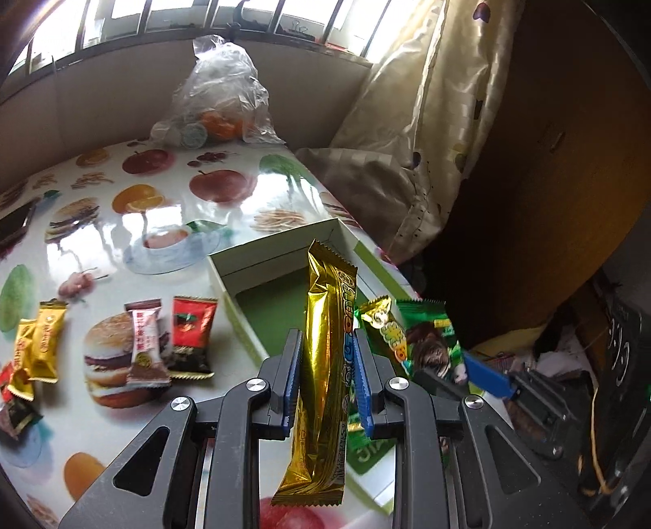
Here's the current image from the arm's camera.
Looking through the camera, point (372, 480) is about 15 centimeters away.
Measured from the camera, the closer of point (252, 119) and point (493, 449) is point (493, 449).
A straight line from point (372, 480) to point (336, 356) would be 14 centimeters long.
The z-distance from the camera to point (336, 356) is 10 centimeters.
